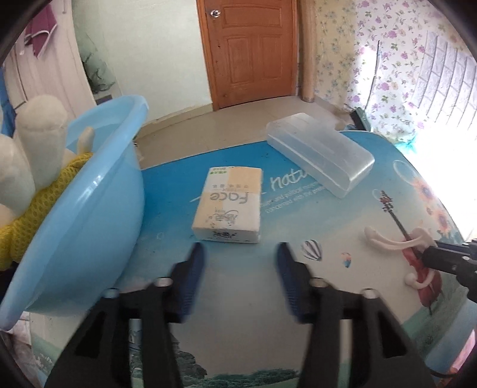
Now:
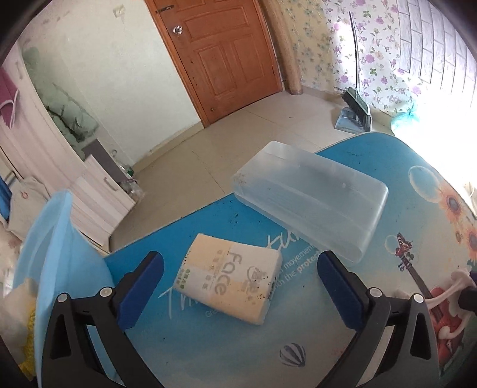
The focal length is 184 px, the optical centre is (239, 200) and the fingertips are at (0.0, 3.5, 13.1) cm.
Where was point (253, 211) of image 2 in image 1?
[279, 153]
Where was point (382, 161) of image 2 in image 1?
[374, 148]
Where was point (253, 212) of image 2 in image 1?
[279, 154]
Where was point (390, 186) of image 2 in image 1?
[378, 163]
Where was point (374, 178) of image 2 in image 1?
[366, 150]
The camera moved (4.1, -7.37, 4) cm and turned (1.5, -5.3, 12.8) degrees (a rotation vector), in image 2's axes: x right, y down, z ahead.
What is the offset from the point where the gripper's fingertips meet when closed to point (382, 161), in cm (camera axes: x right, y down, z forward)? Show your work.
In image 1: (374, 148)
Lens distortion: too large to triangulate
Depth ≈ 15.6 cm
Right of the camera ≈ 16.1 cm
Down from the camera ≈ -4.4 cm
From the fingertips = (right, down, depth) − fingertips = (16.1, -4.4, 15.6) − (0.0, 3.5, 13.1) = (16.1, -7.9, 2.5) cm
Between the fingers? no
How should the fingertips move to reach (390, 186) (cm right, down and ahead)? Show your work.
In image 1: (378, 163)
Lens distortion: too large to triangulate
Depth ≈ 13.6 cm
Right of the camera ≈ 15.0 cm
Down from the camera ≈ -1.4 cm
From the fingertips = (right, down, depth) − fingertips = (15.0, -1.4, 13.6) − (0.0, 3.5, 13.1) = (15.0, -4.9, 0.5) cm
Between the fingers? no
